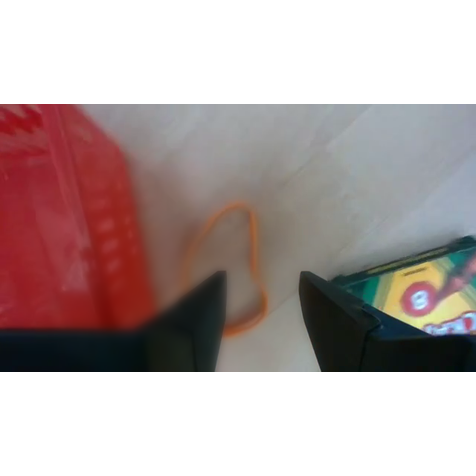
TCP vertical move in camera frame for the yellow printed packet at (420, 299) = Down.
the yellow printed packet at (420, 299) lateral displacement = 7.7 centimetres to the right.
